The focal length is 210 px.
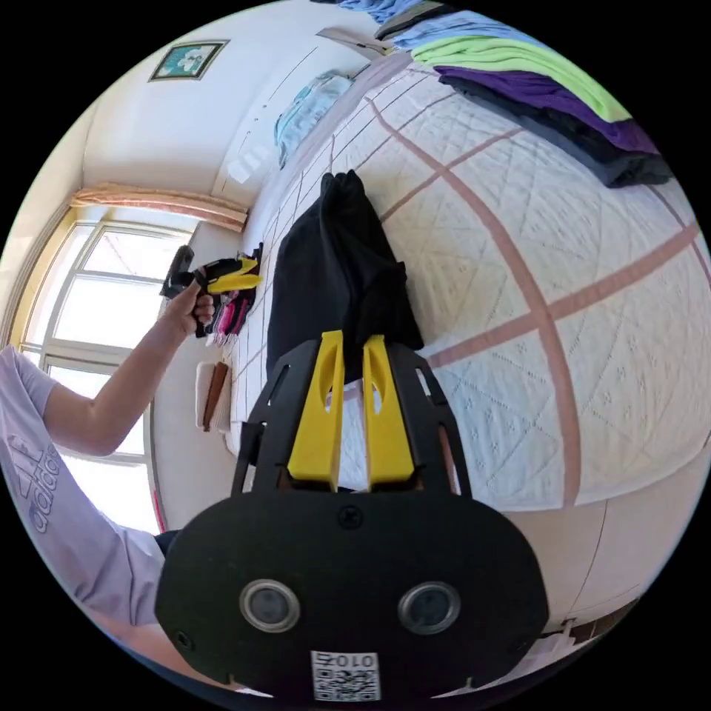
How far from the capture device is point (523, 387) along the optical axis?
0.100m

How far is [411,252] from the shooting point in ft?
0.561

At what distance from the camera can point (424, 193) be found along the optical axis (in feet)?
0.532

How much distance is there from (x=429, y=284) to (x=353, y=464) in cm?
19.8

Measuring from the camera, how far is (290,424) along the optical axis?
0.240ft

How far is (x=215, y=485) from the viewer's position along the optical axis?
3.030 feet

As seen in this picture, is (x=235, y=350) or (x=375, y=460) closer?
(x=375, y=460)

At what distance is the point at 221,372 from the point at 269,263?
0.580 meters

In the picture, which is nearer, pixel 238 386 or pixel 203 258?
pixel 238 386

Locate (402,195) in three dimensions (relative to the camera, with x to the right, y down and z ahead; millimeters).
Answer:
(52, -187, 184)

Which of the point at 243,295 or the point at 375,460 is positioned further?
the point at 243,295

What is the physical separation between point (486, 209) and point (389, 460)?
18.2 cm

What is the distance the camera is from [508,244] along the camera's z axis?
0.104 m

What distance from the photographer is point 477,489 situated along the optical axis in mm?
120

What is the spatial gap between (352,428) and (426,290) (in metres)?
0.158

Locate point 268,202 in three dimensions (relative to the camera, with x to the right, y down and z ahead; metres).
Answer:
(-0.503, -0.916, 0.909)

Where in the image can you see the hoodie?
[333,259]

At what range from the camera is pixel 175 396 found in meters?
0.925
